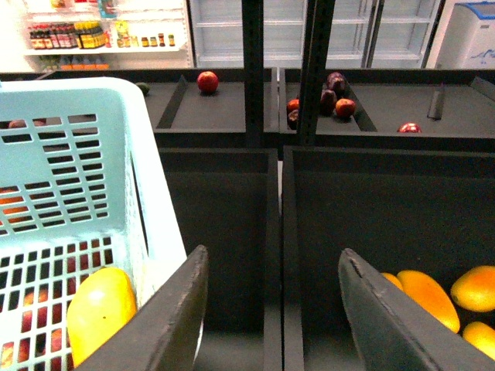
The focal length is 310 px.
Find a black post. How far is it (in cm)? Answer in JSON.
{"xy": [319, 15], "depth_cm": 68.4}
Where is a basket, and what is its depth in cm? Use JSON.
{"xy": [85, 196], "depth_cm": 35.9}
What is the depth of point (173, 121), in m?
1.14
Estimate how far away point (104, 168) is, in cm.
34.0
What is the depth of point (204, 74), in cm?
135.2
